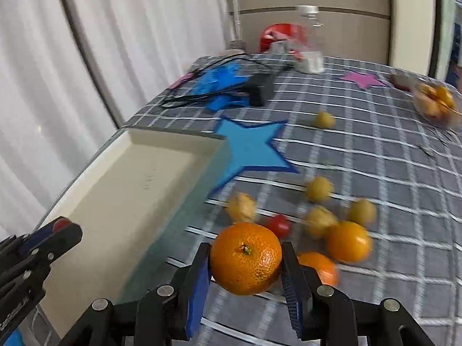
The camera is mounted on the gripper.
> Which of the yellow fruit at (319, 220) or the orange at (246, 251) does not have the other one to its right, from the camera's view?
the yellow fruit
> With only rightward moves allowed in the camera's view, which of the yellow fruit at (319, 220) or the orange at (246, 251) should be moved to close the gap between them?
the orange
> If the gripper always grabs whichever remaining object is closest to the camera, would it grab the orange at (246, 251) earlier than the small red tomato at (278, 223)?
yes
